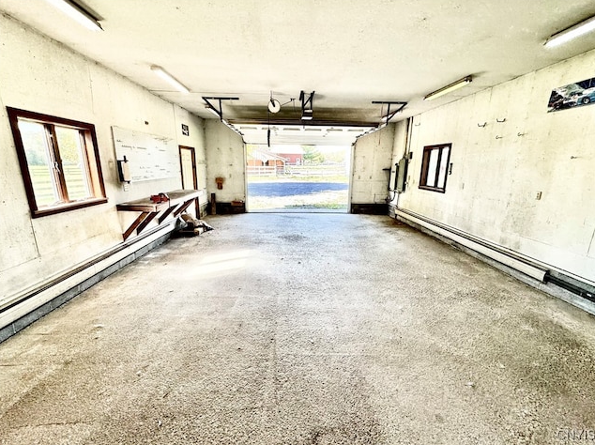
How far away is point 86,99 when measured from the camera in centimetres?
332

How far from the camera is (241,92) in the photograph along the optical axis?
487cm

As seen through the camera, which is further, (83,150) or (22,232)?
(83,150)

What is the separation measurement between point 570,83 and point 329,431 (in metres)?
4.87

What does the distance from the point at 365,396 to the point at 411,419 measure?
306 millimetres

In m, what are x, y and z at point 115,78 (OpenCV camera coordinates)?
(-2.87, -2.28, 3.87)

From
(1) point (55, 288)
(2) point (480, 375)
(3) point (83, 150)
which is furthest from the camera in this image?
(3) point (83, 150)

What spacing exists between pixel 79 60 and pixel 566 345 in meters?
6.36

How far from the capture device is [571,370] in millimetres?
2042

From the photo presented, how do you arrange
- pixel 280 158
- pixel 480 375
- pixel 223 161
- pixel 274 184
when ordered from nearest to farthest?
pixel 480 375 < pixel 223 161 < pixel 274 184 < pixel 280 158

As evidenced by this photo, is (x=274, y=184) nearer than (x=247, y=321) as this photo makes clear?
No

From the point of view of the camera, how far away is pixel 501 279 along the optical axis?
3.75 metres

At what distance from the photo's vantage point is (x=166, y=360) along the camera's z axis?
208 centimetres

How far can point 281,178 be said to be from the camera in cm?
2208

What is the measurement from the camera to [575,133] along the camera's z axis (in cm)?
313

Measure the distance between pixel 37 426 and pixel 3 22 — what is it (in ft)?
11.4

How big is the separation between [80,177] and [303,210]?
6253 mm

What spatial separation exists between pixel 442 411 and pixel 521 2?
329 cm

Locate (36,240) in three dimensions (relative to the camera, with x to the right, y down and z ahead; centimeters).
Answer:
(-282, 20, 265)

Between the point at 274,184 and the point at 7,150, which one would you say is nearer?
the point at 7,150

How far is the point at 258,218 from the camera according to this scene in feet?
25.3

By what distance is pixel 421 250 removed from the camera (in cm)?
501

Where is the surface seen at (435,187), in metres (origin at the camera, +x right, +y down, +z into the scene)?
(3.42, -0.87, 6.06)
